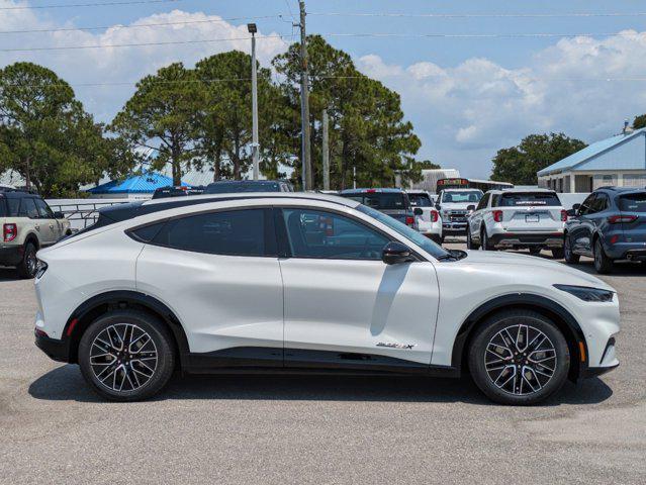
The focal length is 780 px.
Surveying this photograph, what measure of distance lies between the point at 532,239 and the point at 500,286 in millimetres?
12901

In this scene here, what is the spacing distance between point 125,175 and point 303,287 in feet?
165

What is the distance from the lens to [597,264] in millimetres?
15297

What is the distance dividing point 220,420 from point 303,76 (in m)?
28.1

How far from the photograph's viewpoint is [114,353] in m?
6.08

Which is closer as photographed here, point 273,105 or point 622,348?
point 622,348

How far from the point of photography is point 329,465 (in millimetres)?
4680

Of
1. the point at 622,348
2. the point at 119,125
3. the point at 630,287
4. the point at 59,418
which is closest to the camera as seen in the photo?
the point at 59,418

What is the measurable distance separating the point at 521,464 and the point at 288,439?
151 cm

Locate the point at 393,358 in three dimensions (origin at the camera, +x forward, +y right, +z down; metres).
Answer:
(5.85, 0.53, 0.87)

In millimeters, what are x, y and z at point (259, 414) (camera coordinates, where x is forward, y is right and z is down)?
(5781, -472, 1277)

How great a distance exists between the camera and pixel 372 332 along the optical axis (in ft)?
19.2

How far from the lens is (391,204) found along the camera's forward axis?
54.6 ft

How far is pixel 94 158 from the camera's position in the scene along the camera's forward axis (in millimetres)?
52750

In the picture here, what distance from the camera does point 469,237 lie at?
2205cm

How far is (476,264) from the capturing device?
5988mm

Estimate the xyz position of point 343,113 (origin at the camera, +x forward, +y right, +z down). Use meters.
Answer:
(52.50, 1.36, -8.67)

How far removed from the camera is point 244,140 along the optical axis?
2012 inches

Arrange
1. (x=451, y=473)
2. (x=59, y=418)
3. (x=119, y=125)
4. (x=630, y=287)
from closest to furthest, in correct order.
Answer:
(x=451, y=473)
(x=59, y=418)
(x=630, y=287)
(x=119, y=125)

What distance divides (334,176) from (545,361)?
52.3 m

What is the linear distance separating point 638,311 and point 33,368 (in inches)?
301

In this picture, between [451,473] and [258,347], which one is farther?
[258,347]

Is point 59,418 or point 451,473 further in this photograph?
point 59,418
